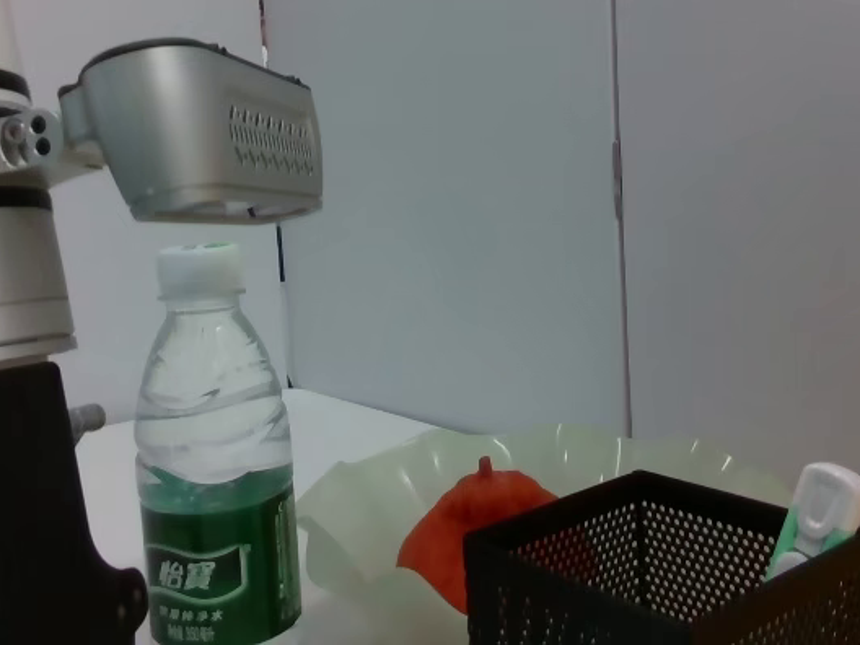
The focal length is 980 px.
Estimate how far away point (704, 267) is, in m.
0.568
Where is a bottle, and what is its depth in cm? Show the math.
Position in the image: (215, 481)
Edge pixels: (137, 451), (290, 442)
Size in the image = sqrt((290 - 137)^2 + (451 - 442)^2) = 153 px
Physical size: about 5.8 cm
Distance = focal length * physical size / size in the image = 980 * 5.8 / 153 = 37.2 cm
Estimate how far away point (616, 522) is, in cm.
28.9
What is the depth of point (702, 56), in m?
0.553
